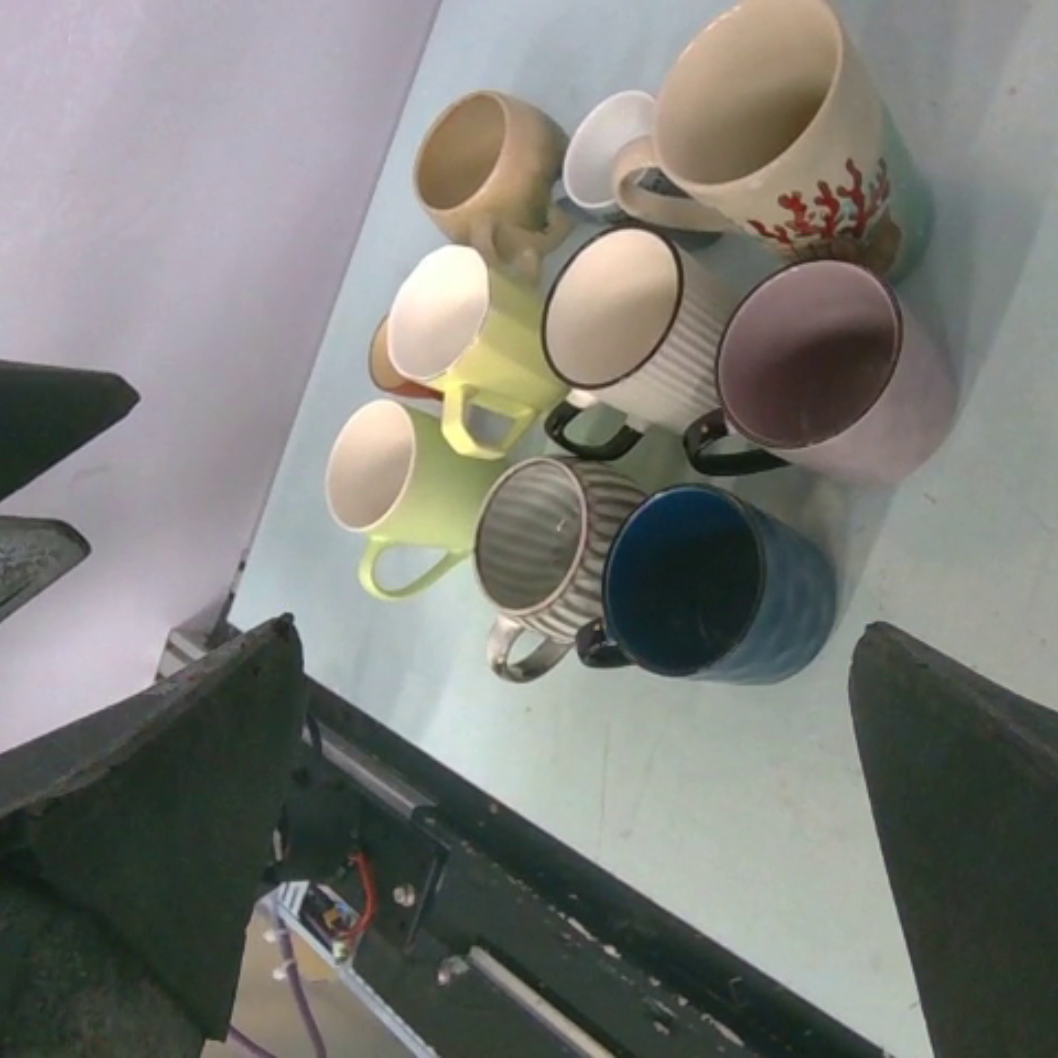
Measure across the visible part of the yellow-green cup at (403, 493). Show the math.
Actual size ≈ 11.2 cm
Endpoints: (365, 590), (433, 418)
Size in the image = √((433 − 365)² + (590 − 418)²) = 185 px
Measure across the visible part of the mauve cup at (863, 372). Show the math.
Actual size ≈ 10.7 cm
Endpoints: (717, 364), (952, 378)
Size in the image = √((952 − 717)² + (378 − 364)²) = 235 px
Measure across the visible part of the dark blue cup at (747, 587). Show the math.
Actual size ≈ 11.3 cm
Endpoints: (605, 570), (835, 599)
Size in the image = √((835 − 605)² + (599 − 570)²) = 232 px
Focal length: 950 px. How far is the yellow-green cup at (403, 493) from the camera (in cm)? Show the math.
Distance from the camera = focal length × actual size / size in the image = 950 × 11.2 / 185 = 57.5 cm
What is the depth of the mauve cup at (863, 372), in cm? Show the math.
Distance from the camera = focal length × actual size / size in the image = 950 × 10.7 / 235 = 43.3 cm
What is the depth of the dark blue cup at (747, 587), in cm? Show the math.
Distance from the camera = focal length × actual size / size in the image = 950 × 11.3 / 232 = 46.3 cm
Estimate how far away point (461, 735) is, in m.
0.616
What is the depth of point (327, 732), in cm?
69.3
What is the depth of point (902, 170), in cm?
44.1
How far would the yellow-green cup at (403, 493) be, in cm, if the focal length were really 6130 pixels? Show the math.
Distance from the camera = focal length × actual size / size in the image = 6130 × 11.2 / 185 = 371.1 cm
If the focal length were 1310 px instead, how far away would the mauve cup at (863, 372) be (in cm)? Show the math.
Distance from the camera = focal length × actual size / size in the image = 1310 × 10.7 / 235 = 59.6 cm
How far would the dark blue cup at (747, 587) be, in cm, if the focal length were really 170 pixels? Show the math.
Distance from the camera = focal length × actual size / size in the image = 170 × 11.3 / 232 = 8.3 cm
